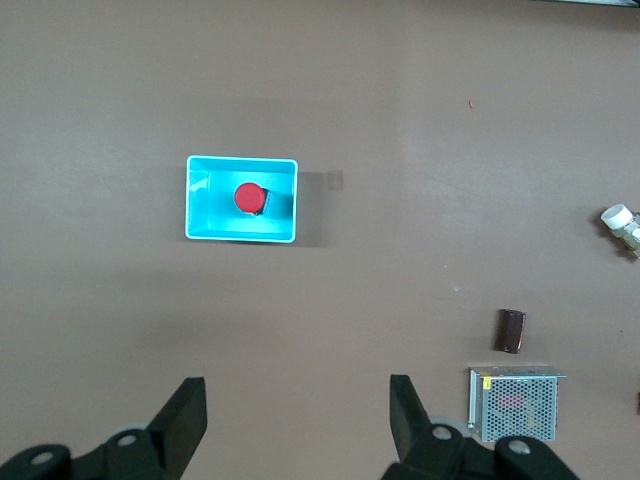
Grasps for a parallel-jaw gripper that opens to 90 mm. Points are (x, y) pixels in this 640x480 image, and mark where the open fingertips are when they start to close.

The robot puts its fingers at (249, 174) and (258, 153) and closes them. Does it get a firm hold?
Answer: Yes

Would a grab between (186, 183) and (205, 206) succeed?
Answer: No

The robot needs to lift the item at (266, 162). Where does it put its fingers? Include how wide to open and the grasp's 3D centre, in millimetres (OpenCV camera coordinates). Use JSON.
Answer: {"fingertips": [[245, 173], [246, 153]], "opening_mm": 27, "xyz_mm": [-105, -110, 530]}

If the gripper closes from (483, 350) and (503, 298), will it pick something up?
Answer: No

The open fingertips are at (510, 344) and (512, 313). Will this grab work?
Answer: No

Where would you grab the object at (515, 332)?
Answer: [[496, 328], [524, 332]]

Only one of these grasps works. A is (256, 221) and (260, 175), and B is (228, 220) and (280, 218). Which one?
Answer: A

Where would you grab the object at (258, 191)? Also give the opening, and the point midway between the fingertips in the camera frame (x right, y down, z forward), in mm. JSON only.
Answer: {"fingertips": [[245, 219], [260, 177]], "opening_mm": 59, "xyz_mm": [-94, -61, 520]}

